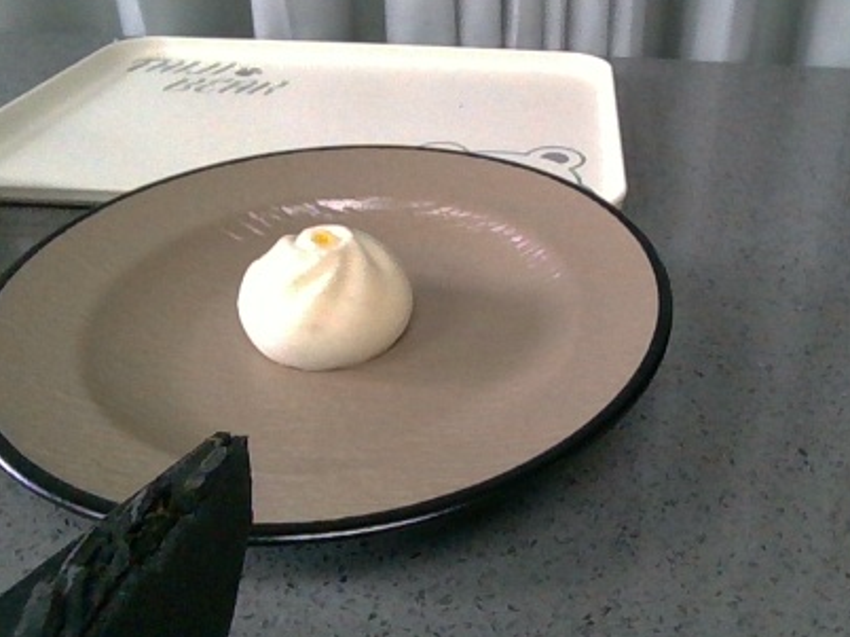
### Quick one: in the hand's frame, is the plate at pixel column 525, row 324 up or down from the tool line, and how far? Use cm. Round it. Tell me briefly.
You'd move 10 cm down.

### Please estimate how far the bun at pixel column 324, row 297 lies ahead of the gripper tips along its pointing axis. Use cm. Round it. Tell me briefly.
The bun at pixel column 324, row 297 is 15 cm ahead.

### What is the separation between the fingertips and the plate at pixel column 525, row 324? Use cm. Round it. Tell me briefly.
Roughly 20 cm.

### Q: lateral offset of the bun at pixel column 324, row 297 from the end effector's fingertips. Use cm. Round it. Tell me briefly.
Estimate: 7 cm to the left.

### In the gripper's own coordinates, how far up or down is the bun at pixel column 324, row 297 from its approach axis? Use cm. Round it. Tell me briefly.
Move 7 cm down.

